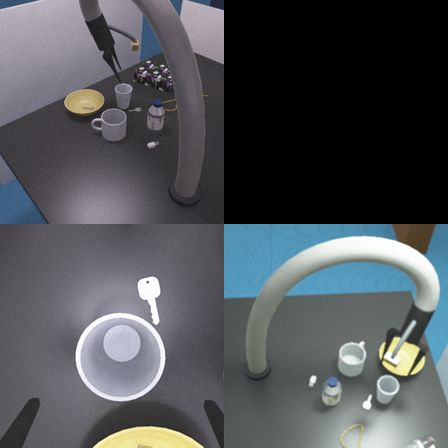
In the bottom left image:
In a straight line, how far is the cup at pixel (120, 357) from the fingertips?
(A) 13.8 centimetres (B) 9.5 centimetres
A

